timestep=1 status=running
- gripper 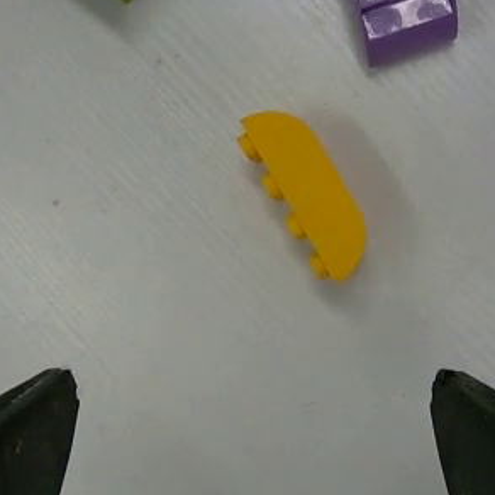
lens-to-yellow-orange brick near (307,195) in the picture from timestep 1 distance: 21.8 cm.
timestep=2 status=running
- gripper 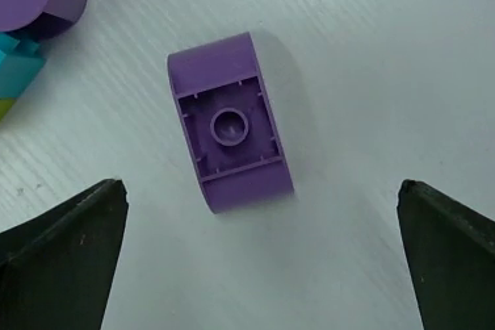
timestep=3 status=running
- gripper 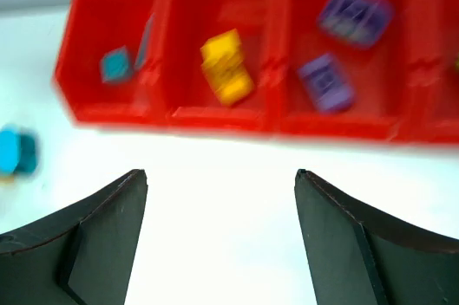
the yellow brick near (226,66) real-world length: 7.3 cm.
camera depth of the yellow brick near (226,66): 36.1 cm.
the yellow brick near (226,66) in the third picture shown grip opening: 4.3 cm.
